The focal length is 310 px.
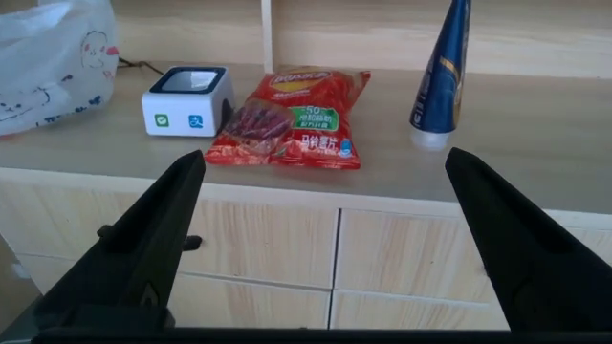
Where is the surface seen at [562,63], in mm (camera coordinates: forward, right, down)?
(561, 466, -201)

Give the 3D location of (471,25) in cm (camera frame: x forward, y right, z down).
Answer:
(54.1, 29.0, -26.0)

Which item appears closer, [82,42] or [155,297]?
[155,297]

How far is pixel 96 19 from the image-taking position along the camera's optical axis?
44.8 centimetres

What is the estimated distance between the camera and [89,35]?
1.449ft

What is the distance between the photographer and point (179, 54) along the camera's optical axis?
2.149 feet

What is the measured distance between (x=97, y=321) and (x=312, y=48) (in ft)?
1.977

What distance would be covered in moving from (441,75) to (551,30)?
357 mm

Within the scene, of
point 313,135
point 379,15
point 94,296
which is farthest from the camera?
point 379,15

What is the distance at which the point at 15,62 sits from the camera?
35.4 cm

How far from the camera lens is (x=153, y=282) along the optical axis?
76mm

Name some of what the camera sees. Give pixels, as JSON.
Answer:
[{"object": "drawer fronts", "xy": [268, 258]}]

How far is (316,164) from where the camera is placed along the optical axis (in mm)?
336

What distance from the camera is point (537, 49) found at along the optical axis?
0.551 meters

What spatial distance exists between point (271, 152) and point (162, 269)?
261 mm

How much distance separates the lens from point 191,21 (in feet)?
2.003

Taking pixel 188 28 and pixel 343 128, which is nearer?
pixel 343 128

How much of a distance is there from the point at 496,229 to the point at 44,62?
499 mm
